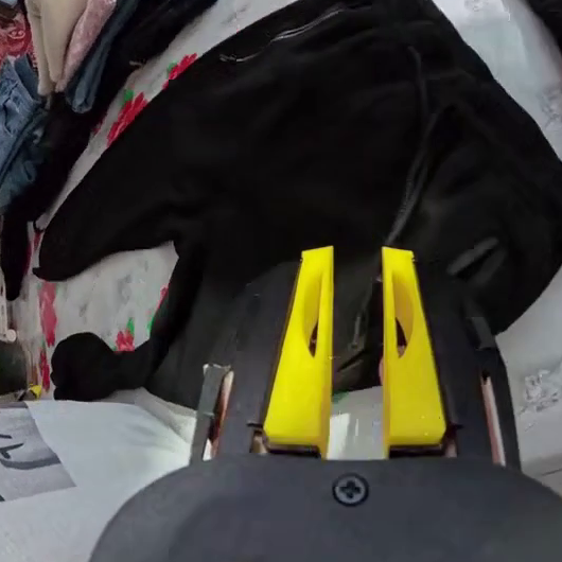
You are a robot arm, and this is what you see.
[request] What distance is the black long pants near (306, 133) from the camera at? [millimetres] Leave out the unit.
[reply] 292
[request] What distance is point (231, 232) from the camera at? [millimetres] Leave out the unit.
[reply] 354
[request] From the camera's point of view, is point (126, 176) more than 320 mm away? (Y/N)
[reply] Y
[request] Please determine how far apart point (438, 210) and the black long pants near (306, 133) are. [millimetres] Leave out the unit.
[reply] 162
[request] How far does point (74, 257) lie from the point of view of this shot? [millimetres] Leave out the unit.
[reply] 672
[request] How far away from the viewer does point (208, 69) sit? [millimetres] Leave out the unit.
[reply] 419
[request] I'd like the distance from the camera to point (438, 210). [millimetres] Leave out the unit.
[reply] 226
